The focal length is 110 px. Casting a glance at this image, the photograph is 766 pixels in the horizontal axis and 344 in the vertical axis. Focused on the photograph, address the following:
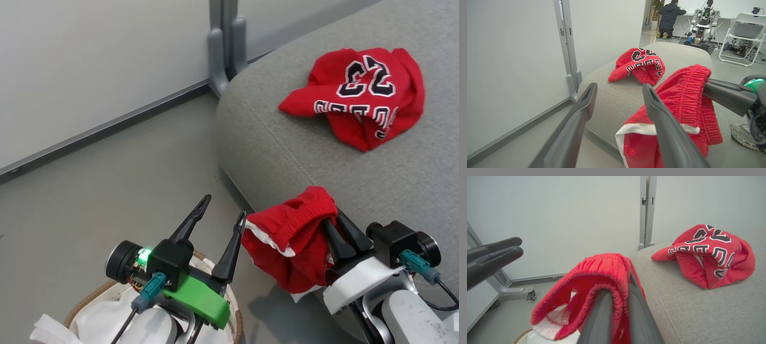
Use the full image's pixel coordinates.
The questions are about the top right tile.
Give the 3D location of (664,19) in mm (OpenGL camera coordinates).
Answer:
(1381, 1758, -3284)

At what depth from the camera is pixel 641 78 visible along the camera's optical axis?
0.382m

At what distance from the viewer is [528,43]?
47.1 centimetres

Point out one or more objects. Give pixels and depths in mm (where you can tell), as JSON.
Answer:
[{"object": "jersey", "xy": [640, 65], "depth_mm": 355}, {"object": "person", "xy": [670, 16], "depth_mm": 3141}, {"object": "shoe", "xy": [742, 135], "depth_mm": 591}, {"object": "hanging garment", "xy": [684, 103], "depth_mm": 118}, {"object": "white chair", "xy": [746, 38]}]

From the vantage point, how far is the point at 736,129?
61.8 cm

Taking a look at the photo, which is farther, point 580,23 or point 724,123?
point 580,23

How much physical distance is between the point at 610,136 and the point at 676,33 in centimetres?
415.7

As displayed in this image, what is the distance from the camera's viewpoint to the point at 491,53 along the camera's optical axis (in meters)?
0.380

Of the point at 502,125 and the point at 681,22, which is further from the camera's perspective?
the point at 681,22

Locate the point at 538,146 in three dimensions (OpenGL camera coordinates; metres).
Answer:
(-0.377, -0.323, -0.524)

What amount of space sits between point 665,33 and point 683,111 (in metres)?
4.049

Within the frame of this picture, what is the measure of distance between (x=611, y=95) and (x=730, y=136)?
1.127ft

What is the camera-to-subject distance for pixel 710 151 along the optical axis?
0.265 meters

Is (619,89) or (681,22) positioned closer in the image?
(619,89)

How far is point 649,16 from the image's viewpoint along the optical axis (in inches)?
158.41

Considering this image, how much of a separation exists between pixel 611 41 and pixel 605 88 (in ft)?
2.098

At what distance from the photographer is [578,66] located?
74.7 centimetres

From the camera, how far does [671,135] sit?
0.061 m
